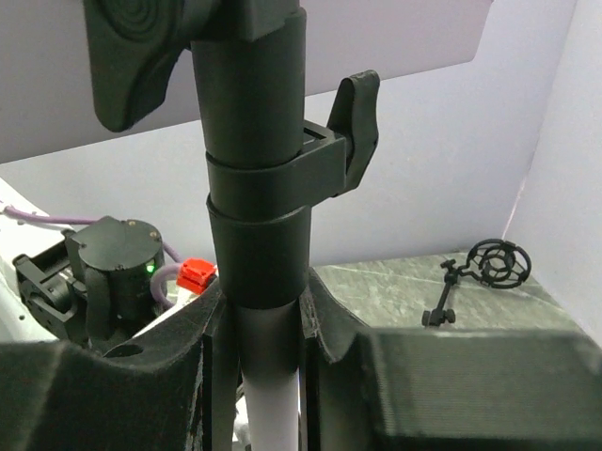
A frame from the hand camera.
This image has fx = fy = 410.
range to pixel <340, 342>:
3.1 inches.
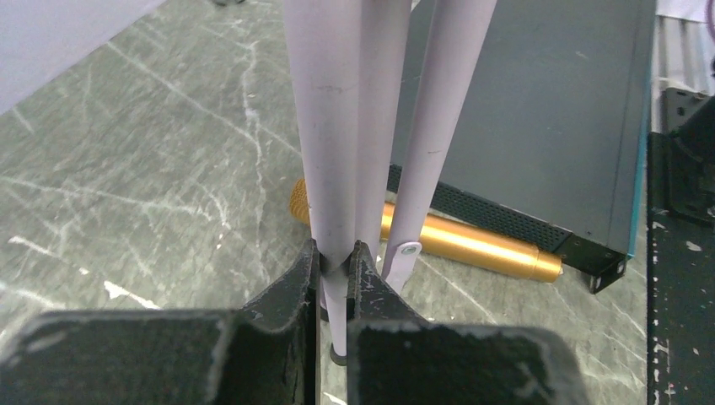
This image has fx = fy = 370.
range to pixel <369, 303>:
3.3 inches.
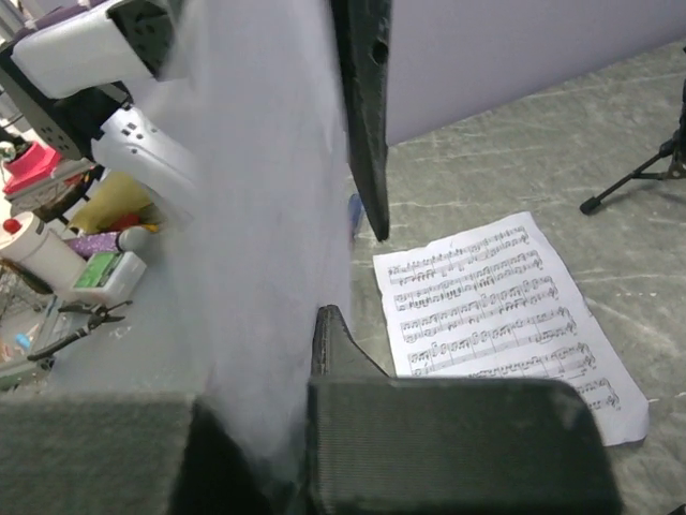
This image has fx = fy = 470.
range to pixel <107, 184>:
32.1 inches.
